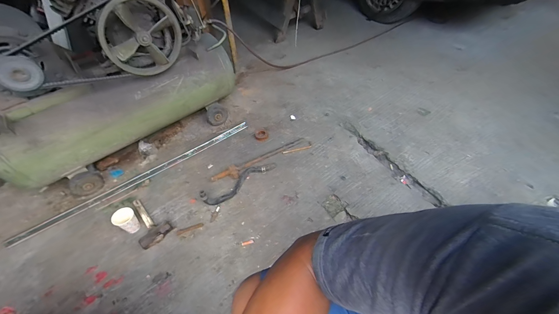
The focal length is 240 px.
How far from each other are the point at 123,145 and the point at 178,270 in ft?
1.885

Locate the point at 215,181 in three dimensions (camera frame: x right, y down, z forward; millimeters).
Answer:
(-279, 105, 1029)

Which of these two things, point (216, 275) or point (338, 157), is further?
point (338, 157)

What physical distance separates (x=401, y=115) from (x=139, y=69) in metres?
1.279

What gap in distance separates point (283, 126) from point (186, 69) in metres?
0.521

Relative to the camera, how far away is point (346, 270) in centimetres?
27.4

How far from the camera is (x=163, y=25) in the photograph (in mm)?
841

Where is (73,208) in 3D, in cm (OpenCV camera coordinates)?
(-85.5, 21.5, 98.5)

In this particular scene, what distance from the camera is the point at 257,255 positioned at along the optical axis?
0.862m

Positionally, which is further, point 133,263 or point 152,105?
point 152,105

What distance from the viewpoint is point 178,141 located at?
4.000ft

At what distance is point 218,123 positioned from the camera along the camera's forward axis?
1252 mm

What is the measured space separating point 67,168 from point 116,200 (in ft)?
0.692

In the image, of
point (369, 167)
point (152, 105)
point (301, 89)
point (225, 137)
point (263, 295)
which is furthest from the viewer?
point (301, 89)

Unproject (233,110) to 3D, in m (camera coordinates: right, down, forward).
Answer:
(-0.262, -0.265, 1.353)

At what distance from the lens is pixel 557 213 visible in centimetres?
16.0

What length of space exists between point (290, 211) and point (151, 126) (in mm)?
714

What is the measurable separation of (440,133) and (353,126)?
1.520ft

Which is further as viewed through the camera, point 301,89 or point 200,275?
point 301,89

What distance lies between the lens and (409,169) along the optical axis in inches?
43.71

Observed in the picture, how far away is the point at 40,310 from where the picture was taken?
0.742m

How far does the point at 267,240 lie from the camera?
896 millimetres

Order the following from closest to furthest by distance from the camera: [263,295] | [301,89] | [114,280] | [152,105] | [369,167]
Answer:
[263,295] < [114,280] < [152,105] < [369,167] < [301,89]
